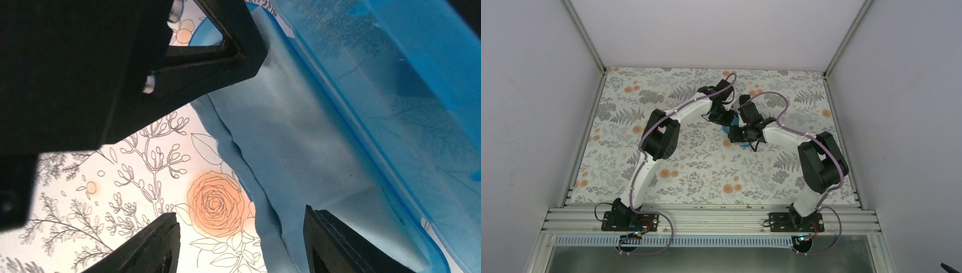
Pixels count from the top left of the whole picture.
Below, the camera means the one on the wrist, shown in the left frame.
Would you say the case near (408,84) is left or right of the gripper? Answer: It's right for the case near (408,84).
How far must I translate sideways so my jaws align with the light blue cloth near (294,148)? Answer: For the light blue cloth near (294,148): 2.5 centimeters right.
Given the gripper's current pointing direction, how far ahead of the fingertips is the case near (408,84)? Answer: 4.5 centimeters.
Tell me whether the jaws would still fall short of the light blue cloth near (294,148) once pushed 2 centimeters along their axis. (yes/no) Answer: yes
